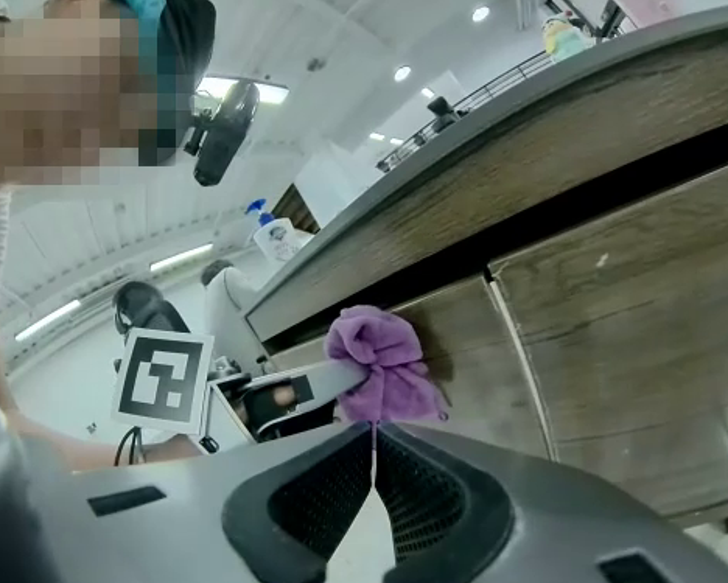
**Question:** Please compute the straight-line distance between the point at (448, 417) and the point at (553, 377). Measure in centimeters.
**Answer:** About 12.1cm apart.

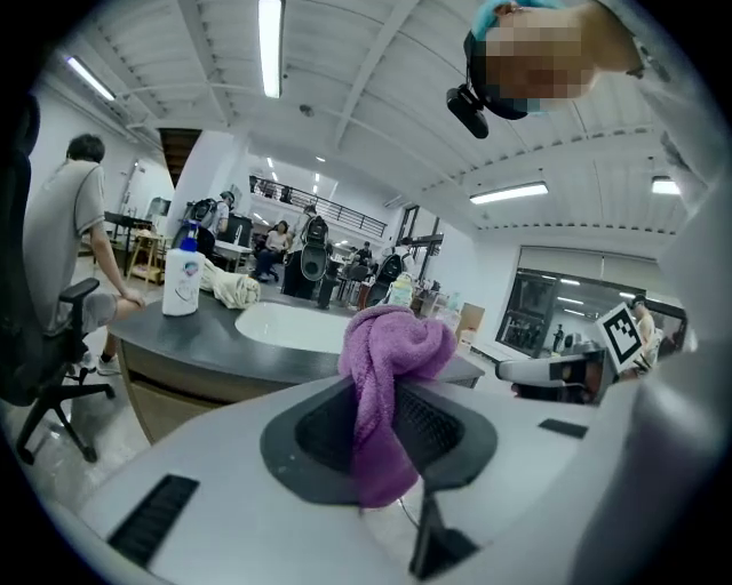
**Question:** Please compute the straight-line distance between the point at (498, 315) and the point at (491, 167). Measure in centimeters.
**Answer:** About 291.6cm apart.

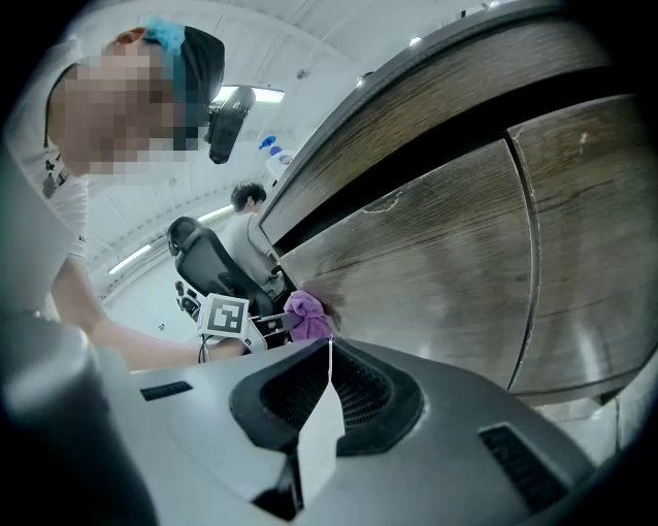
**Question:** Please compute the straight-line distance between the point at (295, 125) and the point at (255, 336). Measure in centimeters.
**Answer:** About 393.3cm apart.

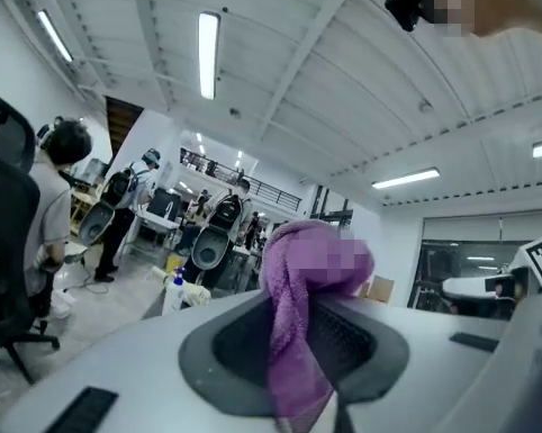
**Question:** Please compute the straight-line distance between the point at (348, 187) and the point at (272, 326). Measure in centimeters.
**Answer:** About 423.6cm apart.

